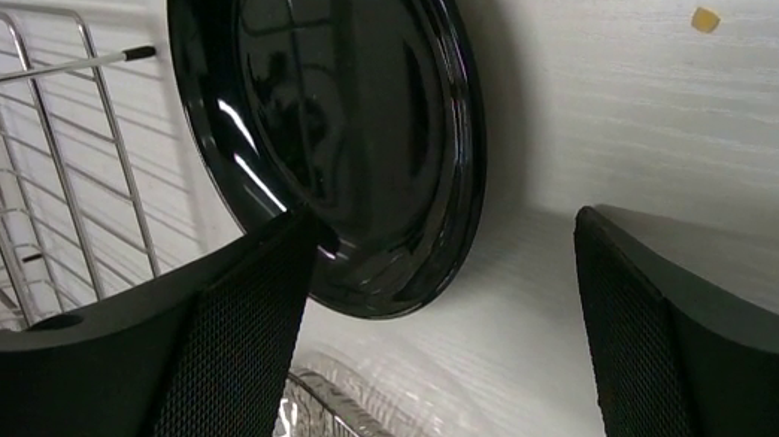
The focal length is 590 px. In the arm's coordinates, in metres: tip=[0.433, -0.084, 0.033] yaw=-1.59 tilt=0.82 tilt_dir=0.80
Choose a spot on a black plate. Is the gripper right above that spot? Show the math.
Black plate: at (314, 75)
Spot straight below the gripper: (459, 208)
Gap right in the image ~ -0.067 m
Gap up in the image ~ 0.024 m
Image right, in the arm's axes = (cos(yaw), sin(yaw)) = (cos(-1.59), sin(-1.59)) = (-0.019, -1.000)
Image up, in the arm's axes = (-sin(yaw), cos(yaw)) = (1.000, -0.019)
Move = gap right * image right + gap up * image up = -0.067 * (-0.019, -1.000) + 0.024 * (1.000, -0.019) = (0.025, 0.067) m
New position = tip + move = (0.433, -0.084) + (0.025, 0.067) = (0.458, -0.017) m
Distance to move = sqrt(0.025**2 + 0.067**2) = 0.072 m
Lined up (within 0.02 m)? 0.072 >= 0.02, so no
